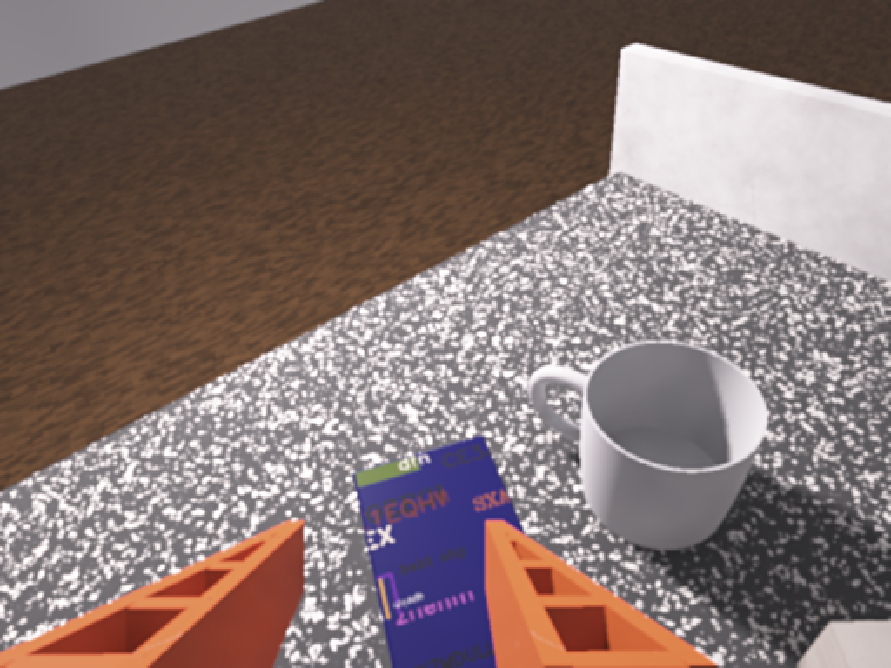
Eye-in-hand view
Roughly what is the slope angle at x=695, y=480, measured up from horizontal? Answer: Approx. 89 degrees.
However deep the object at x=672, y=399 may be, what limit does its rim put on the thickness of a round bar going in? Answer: Approx. 86 millimetres.
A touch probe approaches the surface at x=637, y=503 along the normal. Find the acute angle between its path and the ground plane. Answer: Approx. 2 degrees.
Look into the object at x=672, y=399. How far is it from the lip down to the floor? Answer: Approx. 73 millimetres.
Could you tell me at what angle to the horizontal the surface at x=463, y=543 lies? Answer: Approx. 0 degrees.
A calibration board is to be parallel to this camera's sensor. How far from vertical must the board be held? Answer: Approx. 42 degrees.
